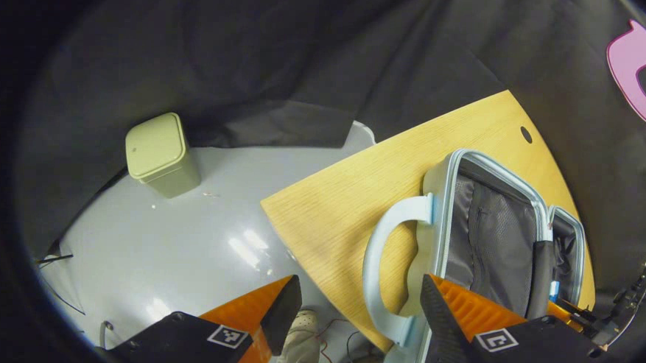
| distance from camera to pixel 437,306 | 9cm |
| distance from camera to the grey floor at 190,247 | 81cm |
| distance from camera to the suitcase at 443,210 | 19cm |
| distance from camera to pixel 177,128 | 66cm |
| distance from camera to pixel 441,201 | 20cm |
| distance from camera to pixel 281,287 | 12cm |
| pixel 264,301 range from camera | 10cm |
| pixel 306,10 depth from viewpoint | 45cm |
